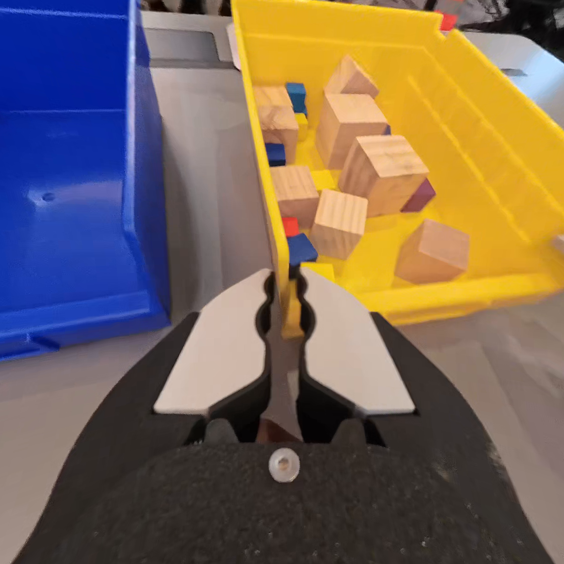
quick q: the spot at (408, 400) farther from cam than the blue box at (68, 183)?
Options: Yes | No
No
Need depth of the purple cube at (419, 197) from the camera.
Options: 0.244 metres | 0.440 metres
0.244 metres
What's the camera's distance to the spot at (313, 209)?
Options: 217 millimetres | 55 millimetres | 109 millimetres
217 millimetres
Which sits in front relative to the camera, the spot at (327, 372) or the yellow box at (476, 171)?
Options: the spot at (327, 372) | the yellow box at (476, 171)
the spot at (327, 372)
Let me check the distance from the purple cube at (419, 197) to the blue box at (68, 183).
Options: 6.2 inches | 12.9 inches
12.9 inches
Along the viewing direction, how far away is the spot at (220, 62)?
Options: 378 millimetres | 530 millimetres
378 millimetres
